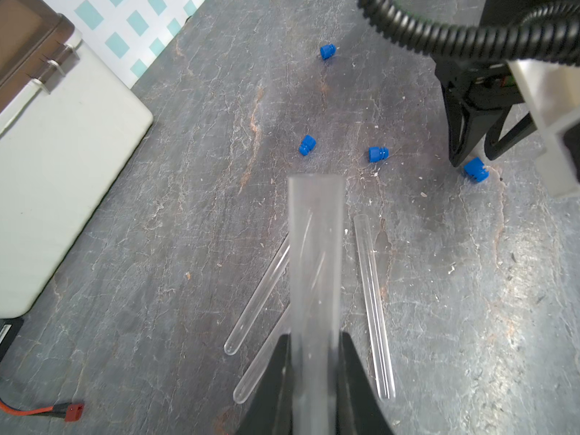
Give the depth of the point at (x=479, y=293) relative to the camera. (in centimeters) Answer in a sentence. The range from the camera to the point at (x=479, y=293) is 19.6 centimeters.
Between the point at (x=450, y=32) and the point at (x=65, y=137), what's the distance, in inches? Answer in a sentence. The segment joining the point at (x=450, y=32) and the point at (x=65, y=137) has a length of 16.0 inches.
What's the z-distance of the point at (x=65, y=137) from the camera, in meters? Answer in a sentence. The point at (x=65, y=137) is at a depth of 0.319 meters.
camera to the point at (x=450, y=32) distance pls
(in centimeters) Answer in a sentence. In this image, the depth of the point at (x=450, y=32) is roughly 6.6 centimeters.
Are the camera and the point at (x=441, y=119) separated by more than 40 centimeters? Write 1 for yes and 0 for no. 0
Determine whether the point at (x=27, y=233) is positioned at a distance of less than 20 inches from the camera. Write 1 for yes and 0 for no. 1
